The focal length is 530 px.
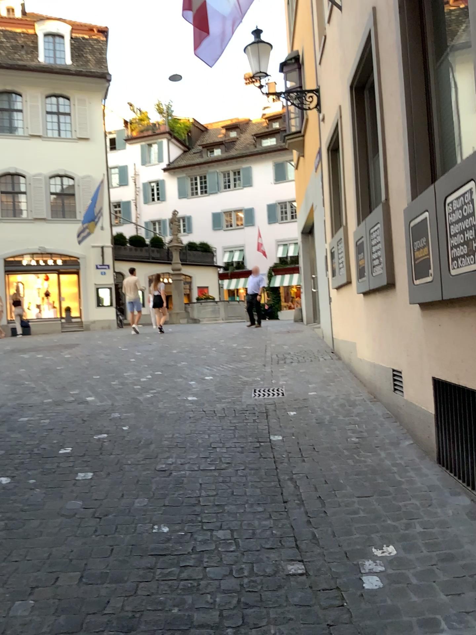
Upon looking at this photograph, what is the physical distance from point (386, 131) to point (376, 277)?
1.33 metres

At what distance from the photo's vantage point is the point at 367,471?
3.53 meters

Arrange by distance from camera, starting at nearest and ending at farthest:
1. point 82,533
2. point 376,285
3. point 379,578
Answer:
point 379,578, point 82,533, point 376,285

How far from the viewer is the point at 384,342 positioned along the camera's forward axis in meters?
4.86

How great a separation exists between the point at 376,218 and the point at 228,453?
2.48 m

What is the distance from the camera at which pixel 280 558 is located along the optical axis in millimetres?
2535

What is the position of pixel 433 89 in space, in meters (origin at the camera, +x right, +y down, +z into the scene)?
(1.39, -1.56, 3.74)

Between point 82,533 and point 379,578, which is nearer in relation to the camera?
point 379,578

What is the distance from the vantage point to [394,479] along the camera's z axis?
338 cm

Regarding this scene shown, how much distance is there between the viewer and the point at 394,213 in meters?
4.10

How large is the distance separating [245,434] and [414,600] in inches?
94.7

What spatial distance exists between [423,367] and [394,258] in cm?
97

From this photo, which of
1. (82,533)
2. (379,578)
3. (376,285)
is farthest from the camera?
(376,285)

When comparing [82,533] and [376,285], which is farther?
[376,285]

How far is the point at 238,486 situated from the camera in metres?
3.41

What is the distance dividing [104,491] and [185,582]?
1150 millimetres

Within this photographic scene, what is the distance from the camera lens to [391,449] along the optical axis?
12.9 ft

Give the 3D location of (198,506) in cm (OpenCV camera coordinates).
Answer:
(-23, 115, 312)

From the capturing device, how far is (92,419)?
4.90m

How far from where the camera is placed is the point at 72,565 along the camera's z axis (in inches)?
98.8

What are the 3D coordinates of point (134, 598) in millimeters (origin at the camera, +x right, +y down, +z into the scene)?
(-440, 1225, 2262)

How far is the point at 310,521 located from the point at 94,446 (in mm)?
1975
